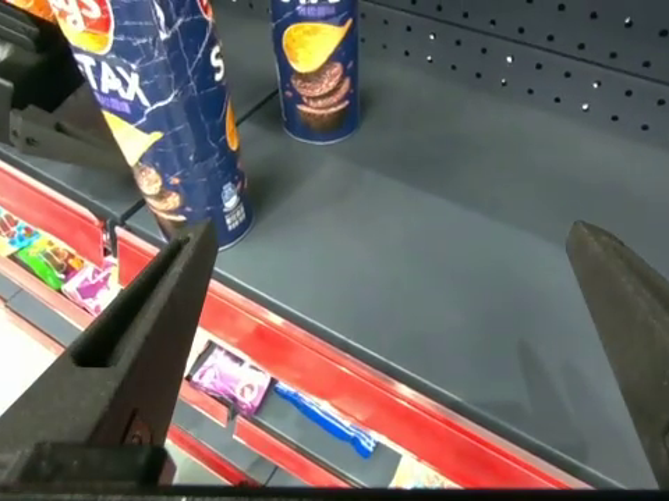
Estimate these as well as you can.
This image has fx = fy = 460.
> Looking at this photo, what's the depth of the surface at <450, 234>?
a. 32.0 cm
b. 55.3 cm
a
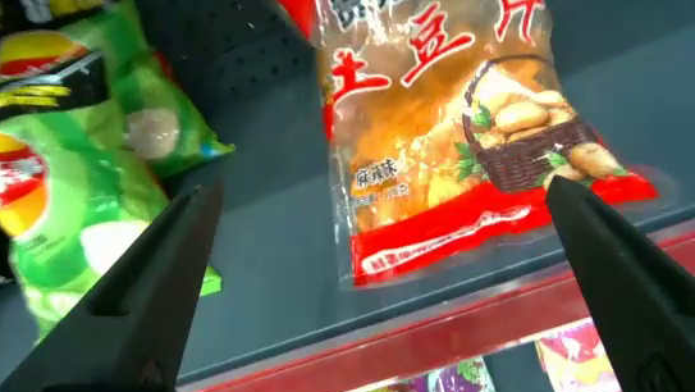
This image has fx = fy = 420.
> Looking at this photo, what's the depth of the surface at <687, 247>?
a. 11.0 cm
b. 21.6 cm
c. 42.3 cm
b
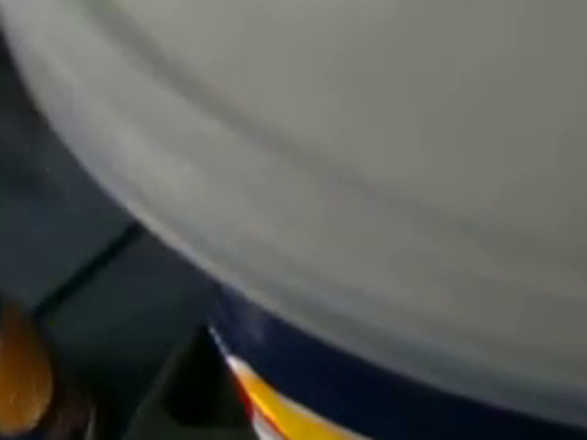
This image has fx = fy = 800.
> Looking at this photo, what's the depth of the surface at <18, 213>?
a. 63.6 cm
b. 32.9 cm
b
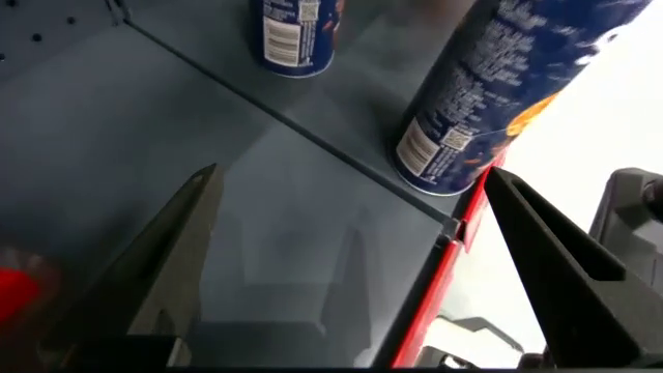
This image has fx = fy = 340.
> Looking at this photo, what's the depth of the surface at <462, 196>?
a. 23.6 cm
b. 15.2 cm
a
